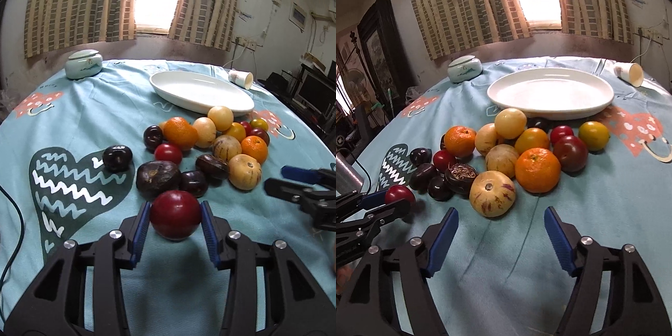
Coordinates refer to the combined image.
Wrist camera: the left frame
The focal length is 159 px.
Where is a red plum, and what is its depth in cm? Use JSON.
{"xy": [176, 218], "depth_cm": 10.5}
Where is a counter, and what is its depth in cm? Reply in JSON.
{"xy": [97, 103], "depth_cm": 27.8}
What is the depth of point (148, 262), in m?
0.11
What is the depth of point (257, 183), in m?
0.17
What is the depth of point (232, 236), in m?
0.07
